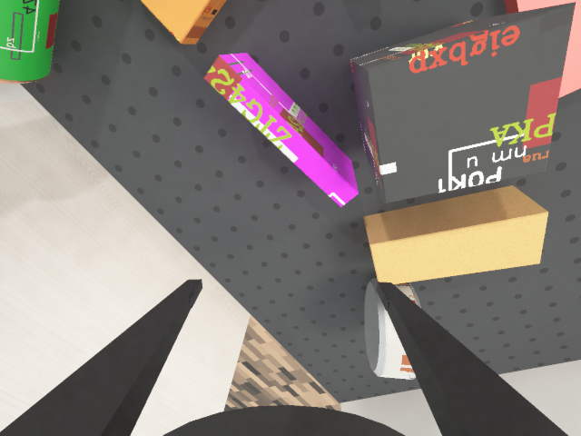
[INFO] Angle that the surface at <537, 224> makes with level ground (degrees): 0°
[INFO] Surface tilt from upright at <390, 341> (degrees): 54°
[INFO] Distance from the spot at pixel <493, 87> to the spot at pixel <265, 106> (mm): 102 mm
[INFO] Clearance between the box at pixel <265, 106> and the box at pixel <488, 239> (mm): 48 mm
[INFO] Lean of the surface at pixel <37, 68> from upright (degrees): 5°
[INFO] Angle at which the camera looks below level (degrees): 57°
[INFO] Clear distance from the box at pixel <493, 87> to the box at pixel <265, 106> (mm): 13 mm
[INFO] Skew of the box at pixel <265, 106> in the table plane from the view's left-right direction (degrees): 43°
